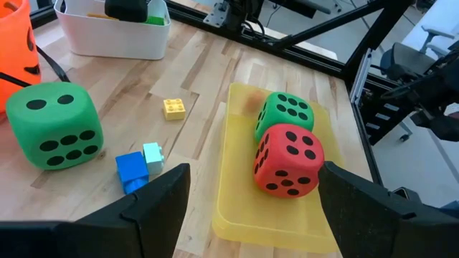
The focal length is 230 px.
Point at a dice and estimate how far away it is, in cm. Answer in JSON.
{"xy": [51, 114], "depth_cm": 25.1}
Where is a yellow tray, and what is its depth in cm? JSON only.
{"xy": [260, 218], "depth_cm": 32.2}
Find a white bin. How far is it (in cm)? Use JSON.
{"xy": [99, 36], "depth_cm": 42.9}
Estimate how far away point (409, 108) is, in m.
0.696
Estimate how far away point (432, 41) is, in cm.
189.6
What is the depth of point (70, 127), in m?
0.257
